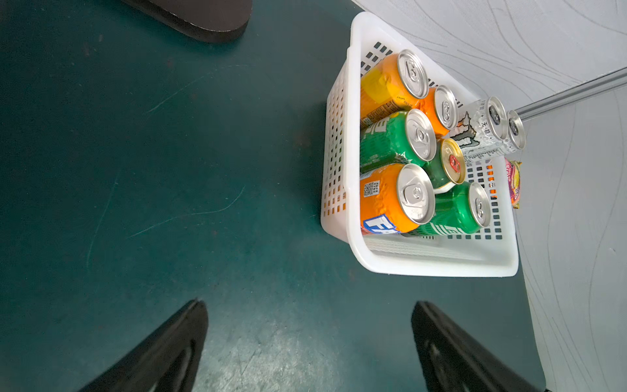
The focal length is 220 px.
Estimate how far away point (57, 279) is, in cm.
15.8
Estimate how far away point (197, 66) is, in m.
0.237
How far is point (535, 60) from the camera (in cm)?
52.6
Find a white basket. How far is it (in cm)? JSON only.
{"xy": [482, 253], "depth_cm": 35.7}
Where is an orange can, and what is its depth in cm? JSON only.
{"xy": [395, 188], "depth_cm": 19.3}
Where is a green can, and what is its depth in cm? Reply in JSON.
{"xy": [397, 140], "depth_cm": 21.9}
